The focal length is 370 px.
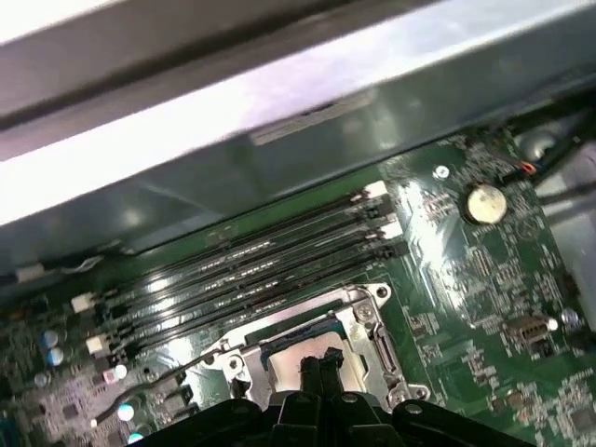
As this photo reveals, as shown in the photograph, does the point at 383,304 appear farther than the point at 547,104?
No

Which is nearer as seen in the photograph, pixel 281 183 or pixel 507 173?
pixel 281 183

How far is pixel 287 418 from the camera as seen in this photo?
0.305 ft

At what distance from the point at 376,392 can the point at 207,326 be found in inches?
3.59

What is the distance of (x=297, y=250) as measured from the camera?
19.0 cm

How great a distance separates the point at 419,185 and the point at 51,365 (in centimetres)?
21.2

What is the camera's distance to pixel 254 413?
101mm

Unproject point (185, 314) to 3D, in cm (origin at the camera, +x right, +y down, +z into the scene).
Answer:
(-5.7, 4.4, 18.9)

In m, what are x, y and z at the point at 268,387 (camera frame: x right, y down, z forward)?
(-0.014, 0.077, 0.177)

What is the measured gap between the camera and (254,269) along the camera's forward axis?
189 millimetres

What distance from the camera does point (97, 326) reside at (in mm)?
172

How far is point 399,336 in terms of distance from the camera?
0.191 m

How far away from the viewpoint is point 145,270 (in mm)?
189

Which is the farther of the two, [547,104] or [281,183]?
[547,104]

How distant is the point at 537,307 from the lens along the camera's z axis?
193 mm

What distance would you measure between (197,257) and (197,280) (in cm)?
1.2

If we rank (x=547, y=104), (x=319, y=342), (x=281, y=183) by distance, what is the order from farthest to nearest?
(x=547, y=104) → (x=319, y=342) → (x=281, y=183)

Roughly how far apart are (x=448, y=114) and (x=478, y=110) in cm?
2.8

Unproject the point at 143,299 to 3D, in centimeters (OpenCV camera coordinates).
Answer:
(-7.8, 3.6, 18.7)

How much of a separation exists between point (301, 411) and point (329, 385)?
0.028m

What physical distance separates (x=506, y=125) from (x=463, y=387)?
141mm

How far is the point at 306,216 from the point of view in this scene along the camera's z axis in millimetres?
189

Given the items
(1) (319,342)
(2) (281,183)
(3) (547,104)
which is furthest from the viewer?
(3) (547,104)
